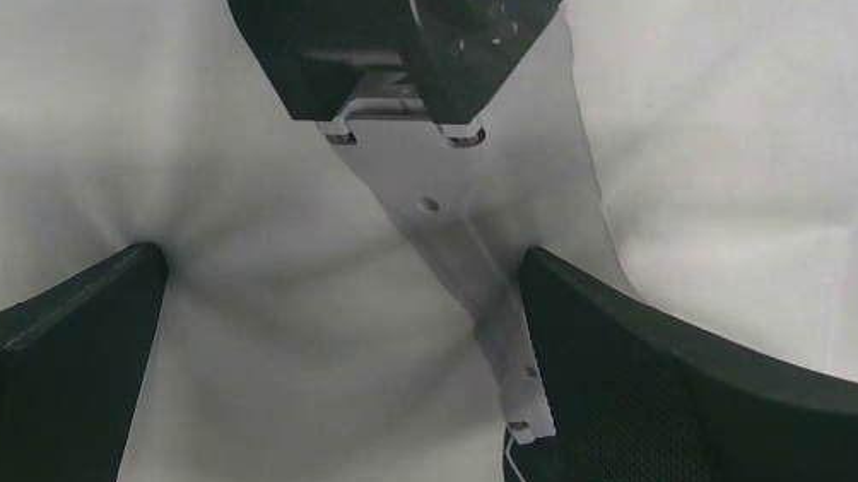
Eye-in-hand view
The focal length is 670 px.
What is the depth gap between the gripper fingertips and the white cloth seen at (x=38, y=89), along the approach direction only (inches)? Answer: 1.0in.
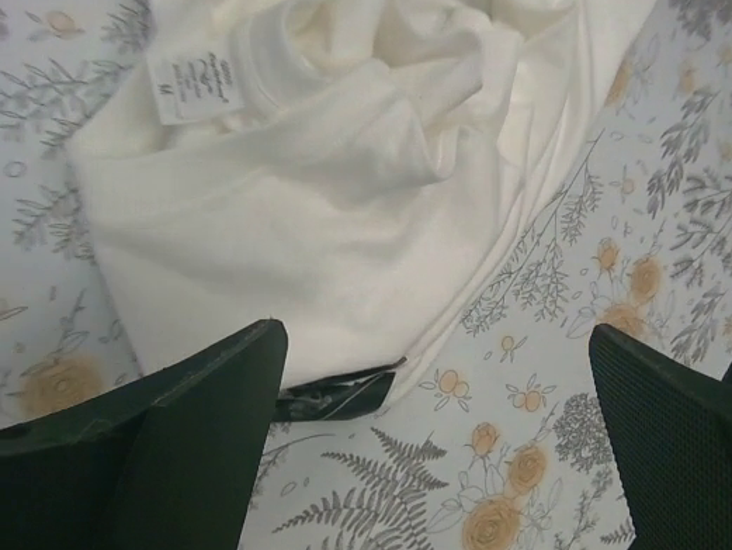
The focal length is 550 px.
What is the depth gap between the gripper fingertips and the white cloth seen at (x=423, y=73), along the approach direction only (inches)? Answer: 5.2in.
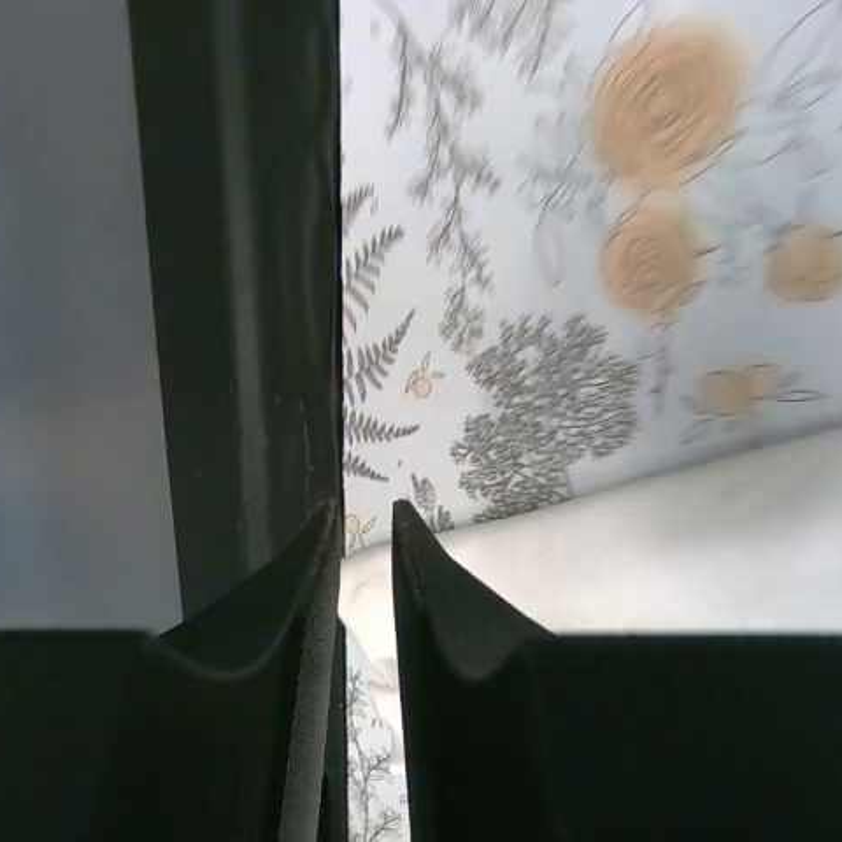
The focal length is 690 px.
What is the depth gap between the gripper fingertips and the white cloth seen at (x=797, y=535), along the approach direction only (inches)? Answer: 0.7in.
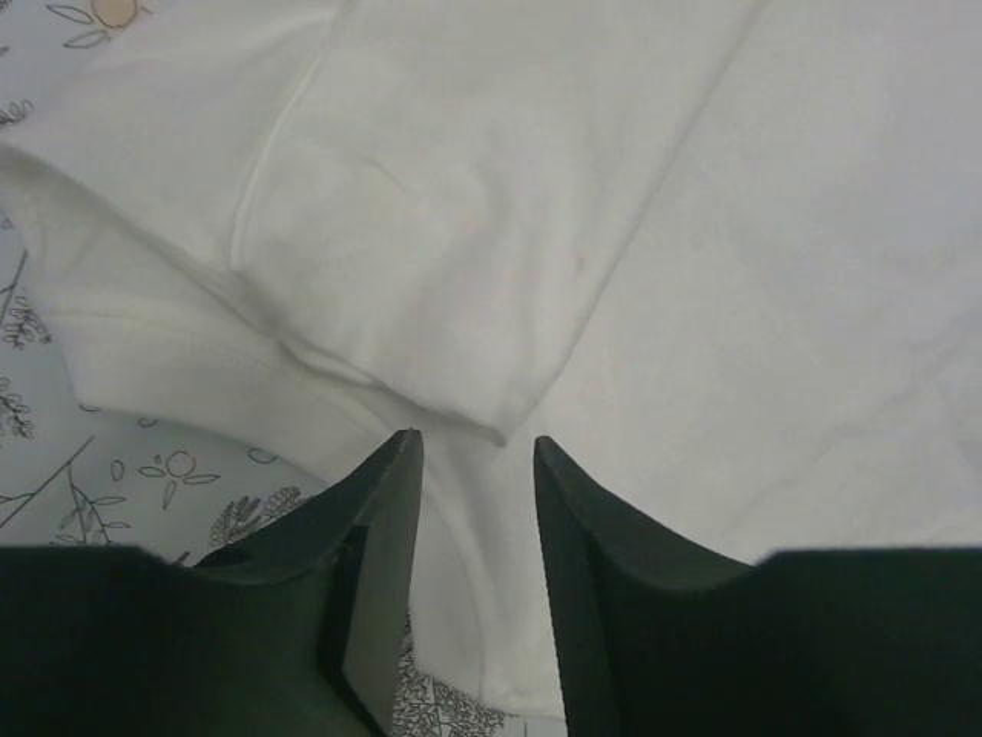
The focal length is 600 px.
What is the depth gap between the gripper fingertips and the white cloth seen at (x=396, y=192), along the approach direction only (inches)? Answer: 2.8in.
